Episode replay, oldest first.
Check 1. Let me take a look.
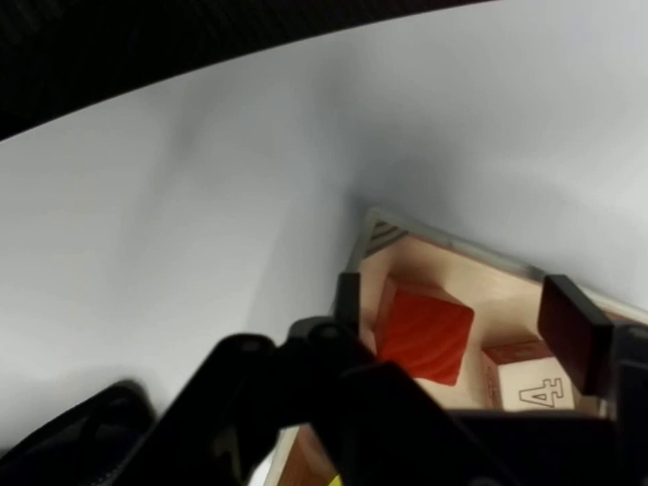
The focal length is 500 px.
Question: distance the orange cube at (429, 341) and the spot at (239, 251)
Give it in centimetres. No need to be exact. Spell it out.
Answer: Ten centimetres.

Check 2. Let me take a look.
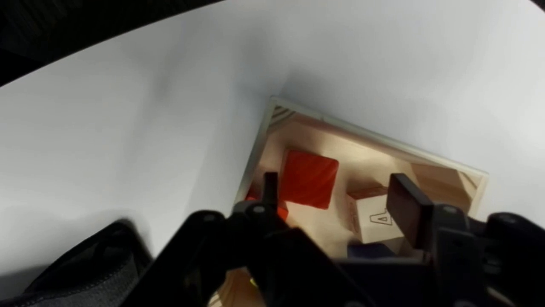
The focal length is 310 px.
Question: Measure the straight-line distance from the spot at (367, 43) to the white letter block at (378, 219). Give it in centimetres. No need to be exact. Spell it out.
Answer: Thirteen centimetres.

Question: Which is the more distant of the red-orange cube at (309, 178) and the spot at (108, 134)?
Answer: The spot at (108, 134).

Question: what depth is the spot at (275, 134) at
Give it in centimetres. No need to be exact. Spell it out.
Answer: Twenty-four centimetres.

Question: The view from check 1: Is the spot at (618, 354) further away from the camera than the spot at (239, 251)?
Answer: No.

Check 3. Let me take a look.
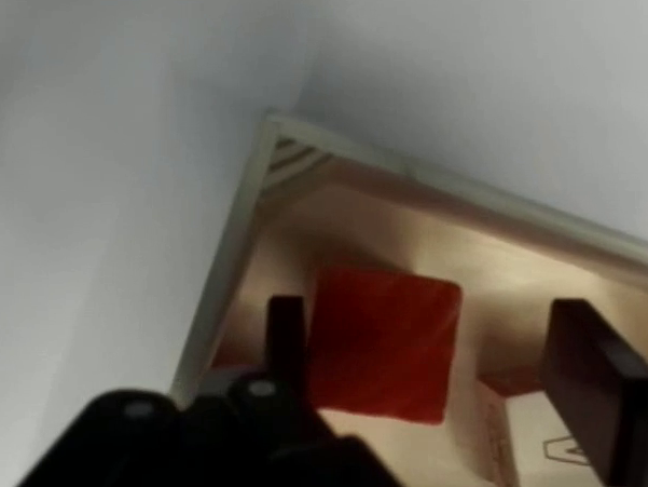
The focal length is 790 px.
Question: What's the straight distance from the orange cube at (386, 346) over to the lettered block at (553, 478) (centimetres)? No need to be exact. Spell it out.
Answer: Five centimetres.

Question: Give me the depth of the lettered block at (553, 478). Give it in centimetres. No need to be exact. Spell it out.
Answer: Nineteen centimetres.

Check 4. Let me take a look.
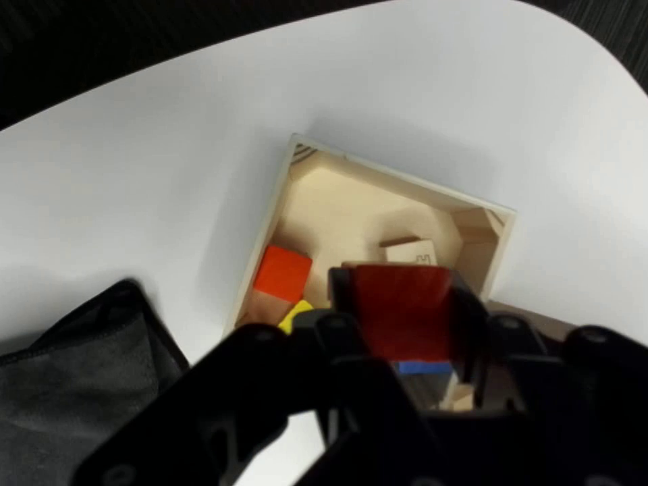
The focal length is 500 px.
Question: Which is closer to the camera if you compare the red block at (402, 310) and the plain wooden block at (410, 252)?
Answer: The red block.

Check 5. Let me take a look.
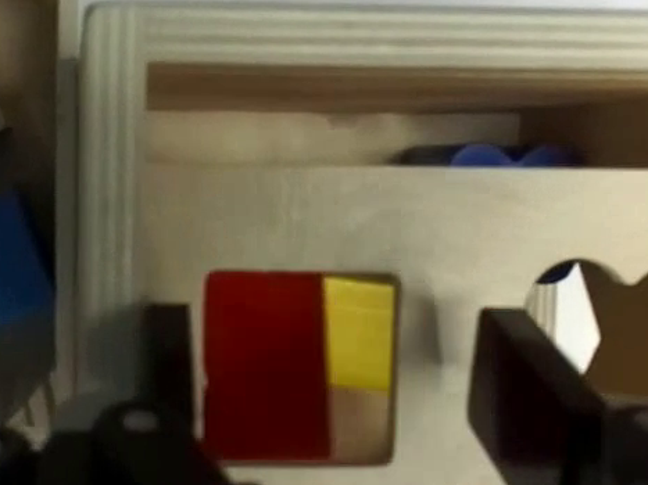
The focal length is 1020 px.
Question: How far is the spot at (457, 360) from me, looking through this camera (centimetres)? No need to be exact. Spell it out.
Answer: Nineteen centimetres.

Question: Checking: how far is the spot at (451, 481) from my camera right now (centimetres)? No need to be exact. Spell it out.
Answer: Nineteen centimetres.

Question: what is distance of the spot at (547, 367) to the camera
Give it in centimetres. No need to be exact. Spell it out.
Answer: Fifteen centimetres.

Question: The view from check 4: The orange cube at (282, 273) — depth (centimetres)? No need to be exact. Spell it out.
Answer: Thirty centimetres.

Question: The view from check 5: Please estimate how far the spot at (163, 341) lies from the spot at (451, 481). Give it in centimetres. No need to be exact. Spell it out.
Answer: Seven centimetres.

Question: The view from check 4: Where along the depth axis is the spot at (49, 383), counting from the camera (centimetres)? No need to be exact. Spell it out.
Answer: Twenty-eight centimetres.

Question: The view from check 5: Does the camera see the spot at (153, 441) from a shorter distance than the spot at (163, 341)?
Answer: Yes.

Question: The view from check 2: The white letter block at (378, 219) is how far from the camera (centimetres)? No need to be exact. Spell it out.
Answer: Twenty-one centimetres.

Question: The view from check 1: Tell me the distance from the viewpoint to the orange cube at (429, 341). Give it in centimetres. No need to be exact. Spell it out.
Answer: Nineteen centimetres.

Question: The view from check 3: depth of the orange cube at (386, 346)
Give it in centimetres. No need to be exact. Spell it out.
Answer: Eighteen centimetres.

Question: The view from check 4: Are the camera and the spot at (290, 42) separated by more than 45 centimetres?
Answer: No.

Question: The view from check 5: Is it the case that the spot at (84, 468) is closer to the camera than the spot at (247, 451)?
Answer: Yes.

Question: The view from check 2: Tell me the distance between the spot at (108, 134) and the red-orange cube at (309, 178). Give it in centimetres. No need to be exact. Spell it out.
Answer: Sixteen centimetres.

